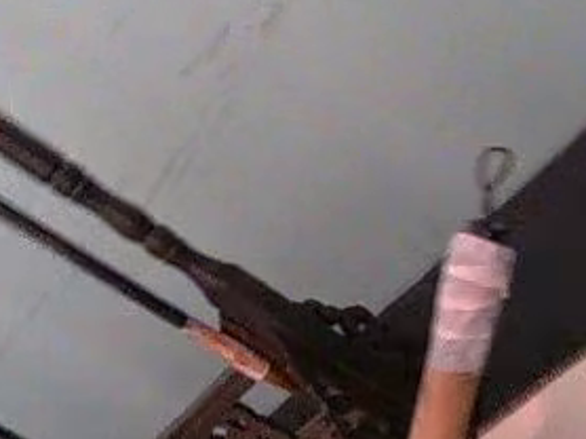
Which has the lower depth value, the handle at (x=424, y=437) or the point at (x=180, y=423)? the handle at (x=424, y=437)
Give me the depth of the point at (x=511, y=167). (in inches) 17.9 in
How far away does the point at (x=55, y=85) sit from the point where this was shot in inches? 18.7 in
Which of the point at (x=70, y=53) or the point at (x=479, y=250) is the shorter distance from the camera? the point at (x=479, y=250)
